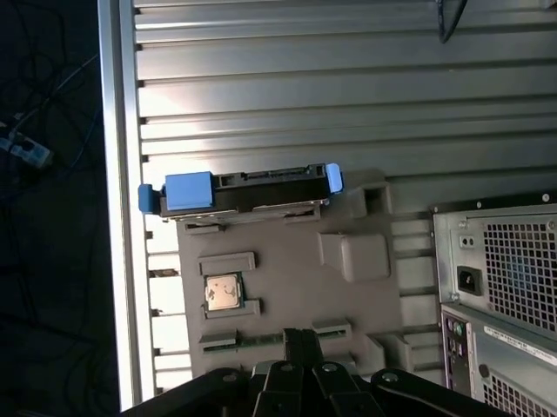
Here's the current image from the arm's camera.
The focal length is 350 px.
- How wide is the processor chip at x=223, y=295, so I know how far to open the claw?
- 0.033 meters
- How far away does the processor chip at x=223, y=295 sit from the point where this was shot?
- 0.336 meters
